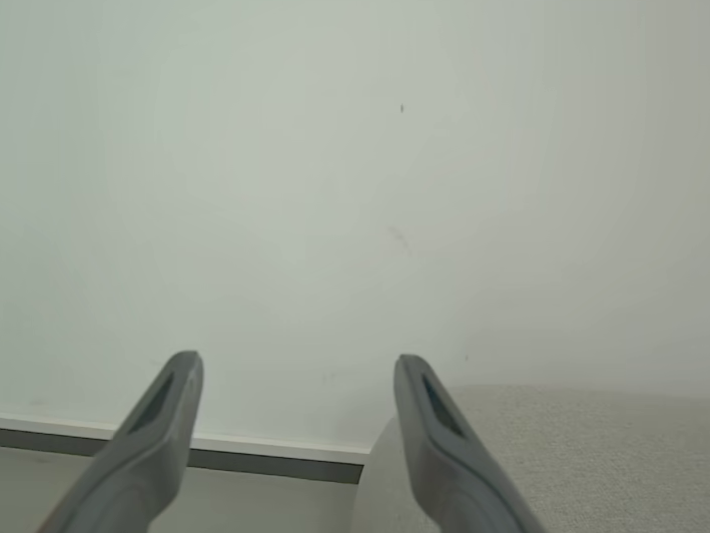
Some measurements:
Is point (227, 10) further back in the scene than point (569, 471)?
Yep.

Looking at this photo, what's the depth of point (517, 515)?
About 7 centimetres.

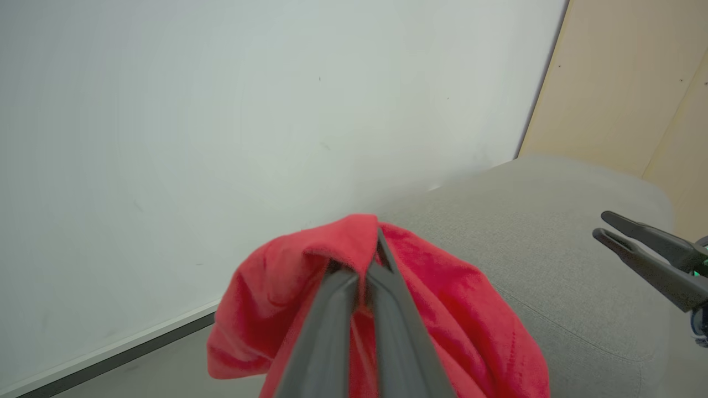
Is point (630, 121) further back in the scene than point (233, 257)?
Yep.

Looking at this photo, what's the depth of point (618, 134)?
About 116 centimetres.

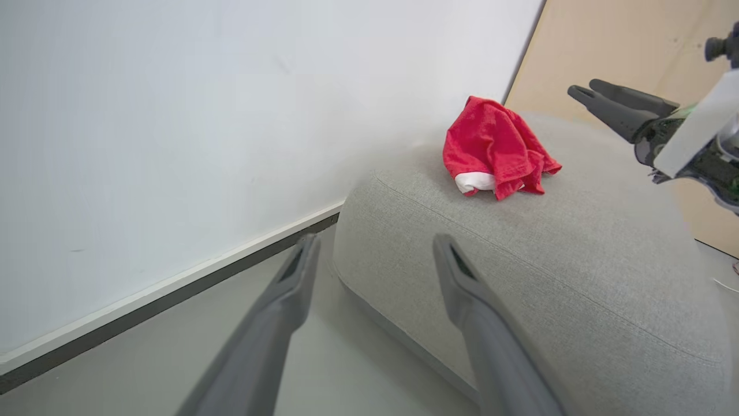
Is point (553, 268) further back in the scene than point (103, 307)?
Nope.

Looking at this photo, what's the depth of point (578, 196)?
About 43 centimetres.

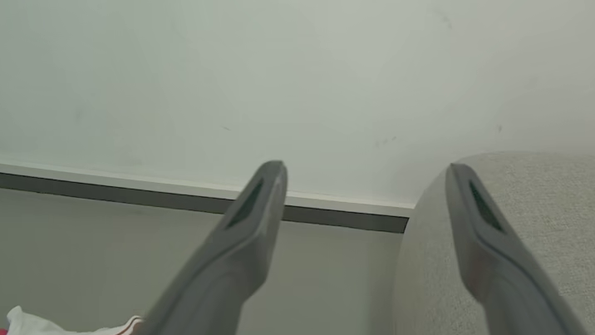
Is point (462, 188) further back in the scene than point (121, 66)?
Nope.

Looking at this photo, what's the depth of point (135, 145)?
About 83 centimetres.

